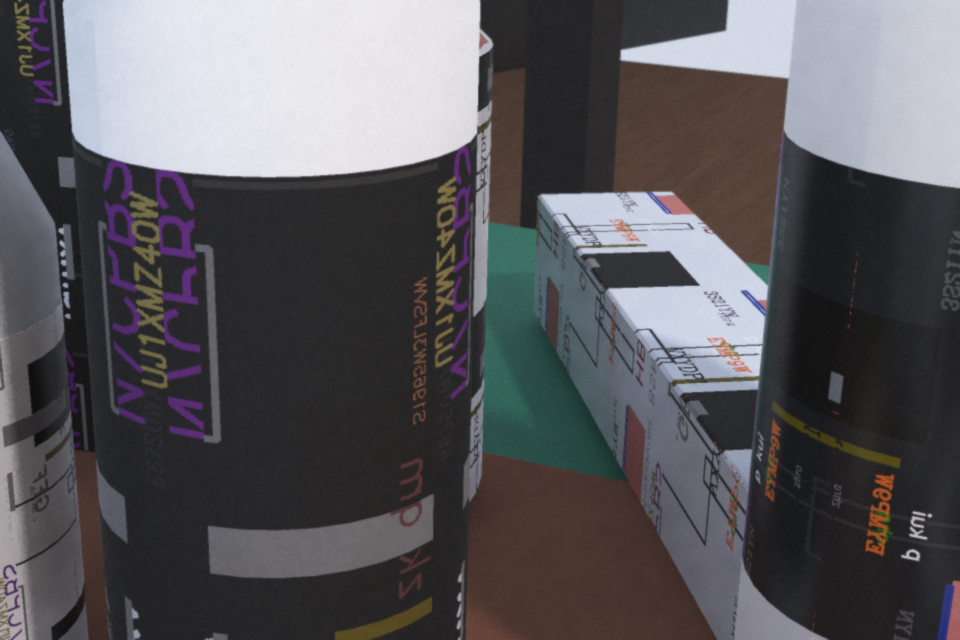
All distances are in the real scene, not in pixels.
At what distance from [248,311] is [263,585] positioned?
44 millimetres

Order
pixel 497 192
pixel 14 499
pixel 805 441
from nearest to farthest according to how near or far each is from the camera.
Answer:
pixel 805 441, pixel 14 499, pixel 497 192

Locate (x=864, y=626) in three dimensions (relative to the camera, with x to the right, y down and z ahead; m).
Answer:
(0.059, 0.047, 0.230)

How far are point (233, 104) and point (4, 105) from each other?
0.566ft

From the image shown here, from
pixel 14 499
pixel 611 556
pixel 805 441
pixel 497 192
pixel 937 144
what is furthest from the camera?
pixel 497 192

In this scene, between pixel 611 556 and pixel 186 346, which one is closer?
pixel 186 346

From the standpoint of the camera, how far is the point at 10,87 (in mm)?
350

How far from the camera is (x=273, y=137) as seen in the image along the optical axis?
0.202 m

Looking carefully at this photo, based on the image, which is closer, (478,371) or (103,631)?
(103,631)

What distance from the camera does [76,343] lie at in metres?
0.370

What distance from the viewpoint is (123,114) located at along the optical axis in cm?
20.6

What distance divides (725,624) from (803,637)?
0.204 ft

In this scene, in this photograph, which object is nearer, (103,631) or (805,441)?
(805,441)

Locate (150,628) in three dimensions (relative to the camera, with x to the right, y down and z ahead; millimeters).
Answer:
(-52, 49, 236)

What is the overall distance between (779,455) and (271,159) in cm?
9.3

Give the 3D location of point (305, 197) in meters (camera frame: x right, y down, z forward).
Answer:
(-0.024, -0.017, 0.205)

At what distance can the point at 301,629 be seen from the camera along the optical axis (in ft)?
0.751

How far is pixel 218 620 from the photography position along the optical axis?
229 millimetres

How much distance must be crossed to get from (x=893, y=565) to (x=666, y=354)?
0.126 meters

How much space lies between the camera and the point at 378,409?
0.725ft

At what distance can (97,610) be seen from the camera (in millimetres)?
311

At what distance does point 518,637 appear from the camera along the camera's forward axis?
1.003 ft
